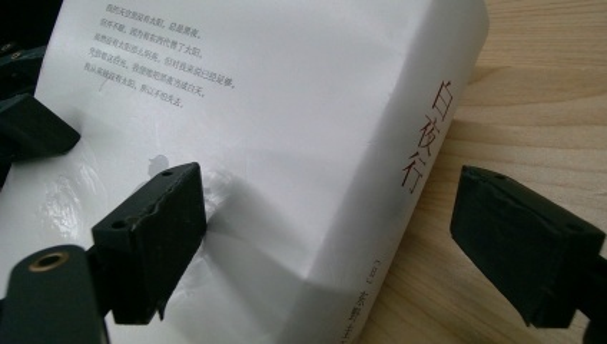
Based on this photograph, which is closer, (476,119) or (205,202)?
(205,202)

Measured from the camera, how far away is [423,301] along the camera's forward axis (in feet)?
0.375

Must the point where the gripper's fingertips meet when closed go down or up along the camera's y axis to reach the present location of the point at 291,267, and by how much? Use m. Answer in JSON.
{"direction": "down", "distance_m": 0.019}

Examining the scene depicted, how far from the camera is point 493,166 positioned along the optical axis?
5.04 inches

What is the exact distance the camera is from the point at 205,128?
108 millimetres

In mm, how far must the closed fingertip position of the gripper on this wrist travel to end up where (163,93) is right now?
71

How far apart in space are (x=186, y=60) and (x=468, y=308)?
0.134 m

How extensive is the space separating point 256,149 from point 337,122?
24 millimetres

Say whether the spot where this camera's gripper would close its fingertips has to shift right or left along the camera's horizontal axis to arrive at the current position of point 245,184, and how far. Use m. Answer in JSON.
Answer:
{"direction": "left", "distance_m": 0.025}

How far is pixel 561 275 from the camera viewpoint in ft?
0.197

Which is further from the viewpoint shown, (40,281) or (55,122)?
(55,122)

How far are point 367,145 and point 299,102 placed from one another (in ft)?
0.074

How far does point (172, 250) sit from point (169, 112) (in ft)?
0.201

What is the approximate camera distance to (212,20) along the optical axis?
0.372 ft

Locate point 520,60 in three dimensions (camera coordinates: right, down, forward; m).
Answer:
(0.105, -0.054, 0.149)

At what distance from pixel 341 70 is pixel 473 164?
0.083 metres

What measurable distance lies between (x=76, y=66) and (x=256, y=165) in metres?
0.105

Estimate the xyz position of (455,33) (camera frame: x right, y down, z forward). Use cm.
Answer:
(4.3, -3.9, 8.7)

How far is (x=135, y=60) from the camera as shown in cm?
12.3

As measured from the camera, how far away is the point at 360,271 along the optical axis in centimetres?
9.8

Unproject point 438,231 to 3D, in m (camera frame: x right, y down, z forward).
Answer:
(0.055, 0.024, 0.125)

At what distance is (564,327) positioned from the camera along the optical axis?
0.209 ft

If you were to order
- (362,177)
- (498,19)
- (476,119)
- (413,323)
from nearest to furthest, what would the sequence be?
(362,177) < (413,323) < (476,119) < (498,19)

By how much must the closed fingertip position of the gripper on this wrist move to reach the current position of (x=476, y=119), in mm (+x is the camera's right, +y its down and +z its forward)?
(72, -31, 32)

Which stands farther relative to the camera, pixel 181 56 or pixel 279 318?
pixel 181 56

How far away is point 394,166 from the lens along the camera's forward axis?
0.316ft

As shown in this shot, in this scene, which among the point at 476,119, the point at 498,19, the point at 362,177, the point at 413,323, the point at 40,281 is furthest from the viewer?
the point at 498,19
